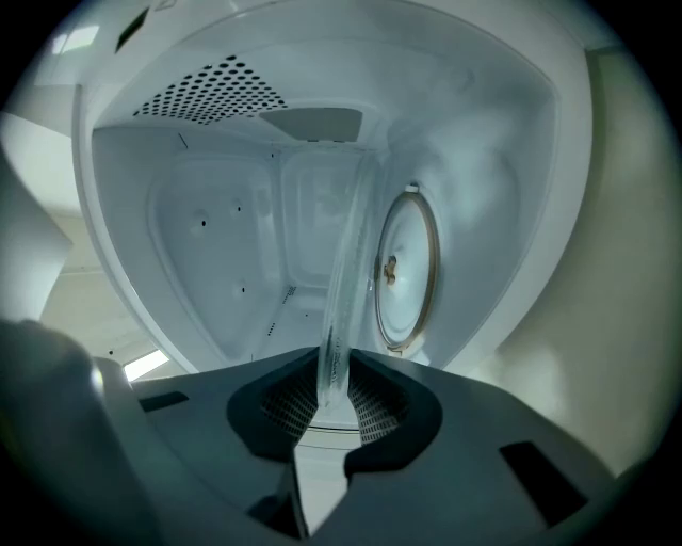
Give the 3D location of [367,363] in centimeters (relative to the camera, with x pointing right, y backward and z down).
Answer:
(1.5, -8.4, 5.2)

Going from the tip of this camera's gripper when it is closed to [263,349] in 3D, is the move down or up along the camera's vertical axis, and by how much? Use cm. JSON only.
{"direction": "down", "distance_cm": 7.2}

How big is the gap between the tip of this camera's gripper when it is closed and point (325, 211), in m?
0.24

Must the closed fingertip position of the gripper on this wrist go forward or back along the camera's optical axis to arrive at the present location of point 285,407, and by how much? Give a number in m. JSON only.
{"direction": "back", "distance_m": 0.042}

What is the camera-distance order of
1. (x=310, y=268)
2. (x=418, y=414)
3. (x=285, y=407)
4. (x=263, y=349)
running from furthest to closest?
1. (x=310, y=268)
2. (x=263, y=349)
3. (x=285, y=407)
4. (x=418, y=414)

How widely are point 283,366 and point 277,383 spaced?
13 millimetres

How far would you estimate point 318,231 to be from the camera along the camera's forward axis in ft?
1.00

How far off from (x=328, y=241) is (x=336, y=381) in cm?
25.9

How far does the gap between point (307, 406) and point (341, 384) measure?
0.03 m

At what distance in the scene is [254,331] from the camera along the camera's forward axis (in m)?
0.23

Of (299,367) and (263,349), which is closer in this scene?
(299,367)

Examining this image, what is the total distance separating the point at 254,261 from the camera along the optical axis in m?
0.25

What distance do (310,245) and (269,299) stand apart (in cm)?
13.5

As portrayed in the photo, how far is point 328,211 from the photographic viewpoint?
0.28 m

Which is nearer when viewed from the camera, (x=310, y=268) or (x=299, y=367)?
(x=299, y=367)

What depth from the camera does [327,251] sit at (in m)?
0.33

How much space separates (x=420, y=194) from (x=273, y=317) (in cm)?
30.3

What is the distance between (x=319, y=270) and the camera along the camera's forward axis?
13.85 inches

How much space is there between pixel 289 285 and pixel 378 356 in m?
0.30

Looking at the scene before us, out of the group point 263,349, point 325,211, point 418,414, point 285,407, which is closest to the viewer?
point 418,414

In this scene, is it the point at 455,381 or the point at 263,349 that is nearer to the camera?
the point at 455,381

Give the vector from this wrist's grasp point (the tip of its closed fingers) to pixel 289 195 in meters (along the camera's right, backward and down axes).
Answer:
(-0.084, -0.157, -0.189)

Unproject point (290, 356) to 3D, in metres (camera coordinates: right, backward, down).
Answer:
(-0.030, -0.087, 0.050)

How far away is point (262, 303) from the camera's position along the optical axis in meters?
0.28

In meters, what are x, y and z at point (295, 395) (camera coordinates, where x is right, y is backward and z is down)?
(-0.024, -0.073, 0.067)

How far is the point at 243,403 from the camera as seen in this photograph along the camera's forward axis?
4.5 centimetres

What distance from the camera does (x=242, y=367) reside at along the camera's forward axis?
6.6 centimetres
